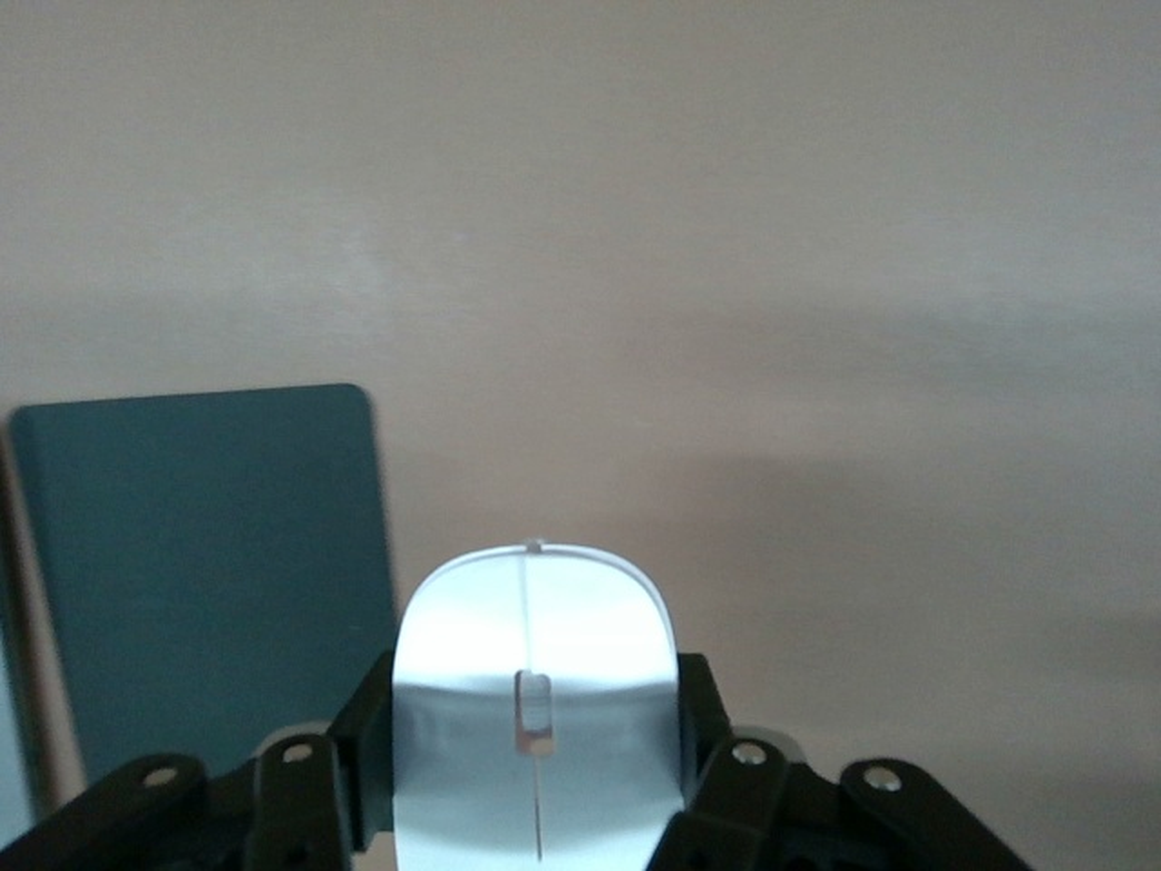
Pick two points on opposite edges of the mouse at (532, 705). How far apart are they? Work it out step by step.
Actual span ≈ 5.4 cm
Opposite edges: (392, 705), (677, 705)
Span in the image = 677 − 392 = 285 px
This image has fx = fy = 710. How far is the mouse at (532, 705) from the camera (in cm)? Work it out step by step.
Depth = focal length × actual span / span in the image = 710 × 5.4 / 285 = 13.5 cm
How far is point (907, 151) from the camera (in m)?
0.261
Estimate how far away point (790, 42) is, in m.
0.257
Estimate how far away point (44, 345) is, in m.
0.292
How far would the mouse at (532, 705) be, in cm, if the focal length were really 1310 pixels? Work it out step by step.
Depth = focal length × actual span / span in the image = 1310 × 5.4 / 285 = 24.8 cm
